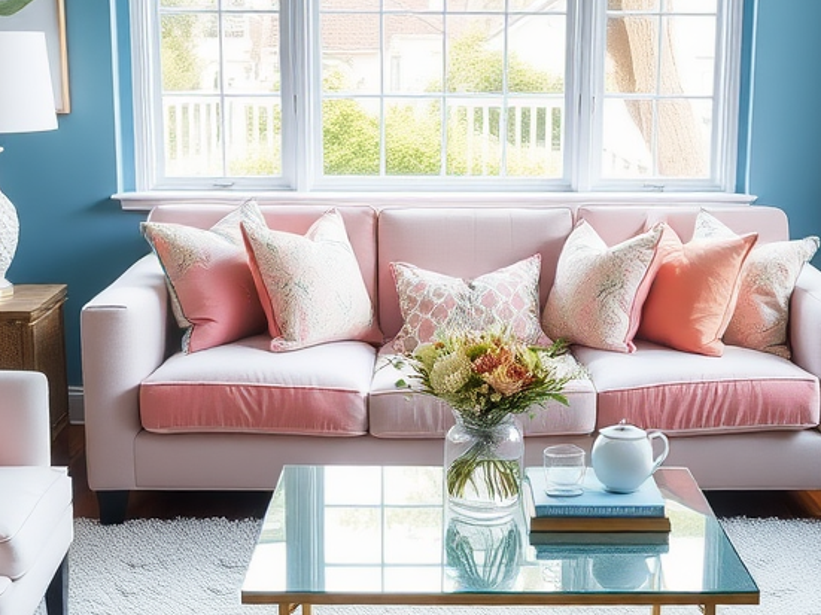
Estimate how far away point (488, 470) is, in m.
2.939
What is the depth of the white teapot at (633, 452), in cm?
289.5
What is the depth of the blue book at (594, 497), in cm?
281.4
